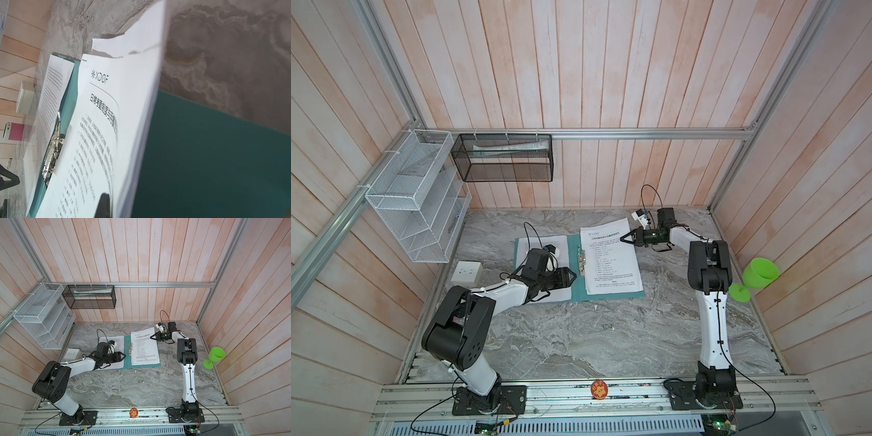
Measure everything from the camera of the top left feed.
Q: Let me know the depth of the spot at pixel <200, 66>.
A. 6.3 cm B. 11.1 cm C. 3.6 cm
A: B. 11.1 cm
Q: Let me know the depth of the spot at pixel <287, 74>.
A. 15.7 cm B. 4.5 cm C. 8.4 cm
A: C. 8.4 cm
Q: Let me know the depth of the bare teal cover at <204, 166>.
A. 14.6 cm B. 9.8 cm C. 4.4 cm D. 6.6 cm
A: B. 9.8 cm
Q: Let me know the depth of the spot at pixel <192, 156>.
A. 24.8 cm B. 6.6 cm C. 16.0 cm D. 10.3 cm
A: D. 10.3 cm
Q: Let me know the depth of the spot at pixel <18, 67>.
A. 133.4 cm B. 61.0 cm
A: B. 61.0 cm
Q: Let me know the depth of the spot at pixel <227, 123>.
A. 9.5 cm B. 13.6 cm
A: A. 9.5 cm
